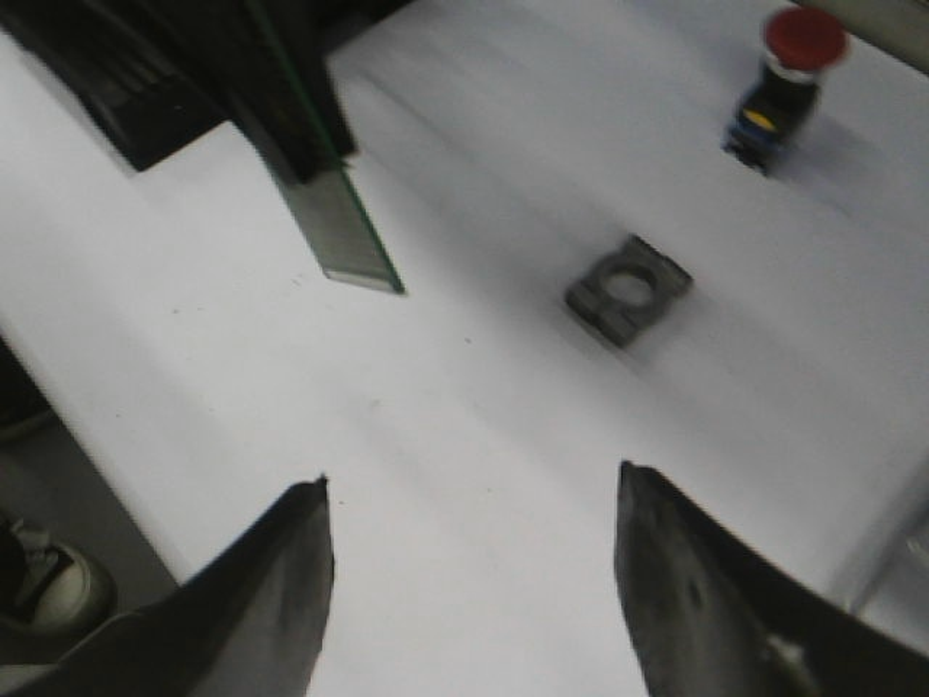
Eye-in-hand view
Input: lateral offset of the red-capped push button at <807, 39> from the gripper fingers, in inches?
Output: Right 6.3 in
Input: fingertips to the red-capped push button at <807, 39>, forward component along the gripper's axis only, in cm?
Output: 27.1 cm
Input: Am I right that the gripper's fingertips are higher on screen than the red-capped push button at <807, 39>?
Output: No
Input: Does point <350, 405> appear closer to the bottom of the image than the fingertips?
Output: No
